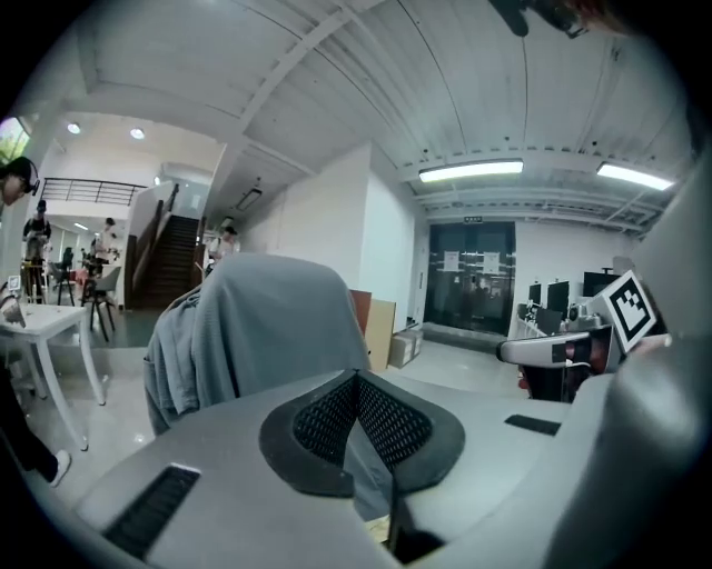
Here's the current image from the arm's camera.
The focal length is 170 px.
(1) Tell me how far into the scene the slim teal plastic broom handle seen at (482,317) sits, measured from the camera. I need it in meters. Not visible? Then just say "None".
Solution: None
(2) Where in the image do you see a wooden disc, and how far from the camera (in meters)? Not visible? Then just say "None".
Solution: None
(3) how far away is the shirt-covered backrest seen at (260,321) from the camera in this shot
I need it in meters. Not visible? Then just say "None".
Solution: around 0.27 m
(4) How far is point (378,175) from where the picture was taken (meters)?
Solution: around 1.87 m
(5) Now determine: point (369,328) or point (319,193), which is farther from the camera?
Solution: point (319,193)
